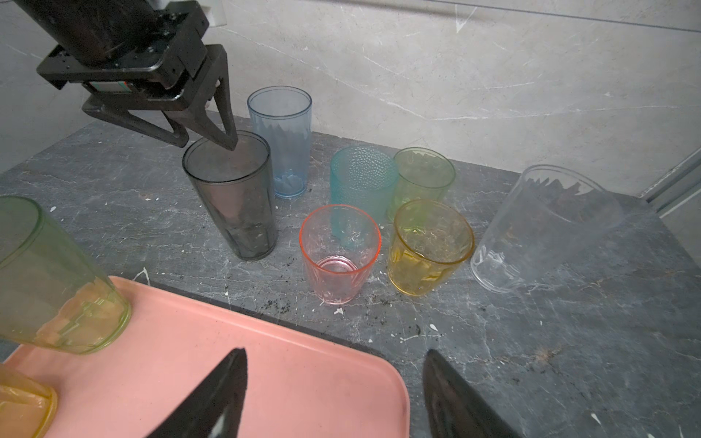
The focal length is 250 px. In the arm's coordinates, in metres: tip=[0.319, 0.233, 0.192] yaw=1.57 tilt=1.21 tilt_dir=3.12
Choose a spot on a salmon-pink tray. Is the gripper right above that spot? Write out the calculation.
Salmon-pink tray: at (322, 390)
Spot straight below the gripper: (322, 418)
Offset right in the image ≈ -0.001 m
Offset up in the image ≈ 0.022 m
Image right, in the arm's axes = (cos(yaw), sin(yaw)) = (cos(1.57), sin(1.57)) = (0.001, 1.000)
Image up, in the arm's axes = (-sin(yaw), cos(yaw)) = (-1.000, 0.001)
Move = offset right × image right + offset up × image up = -0.001 × (0.001, 1.000) + 0.022 × (-1.000, 0.001) = (-0.022, -0.001) m
New position = tip + move = (0.319, 0.233) + (-0.022, -0.001) = (0.297, 0.232) m
Length of the move = √((-0.022)² + (-0.001)²) = 0.022 m
Lined up (within 0.02 m)? 0.022 ≥ 0.02, so no
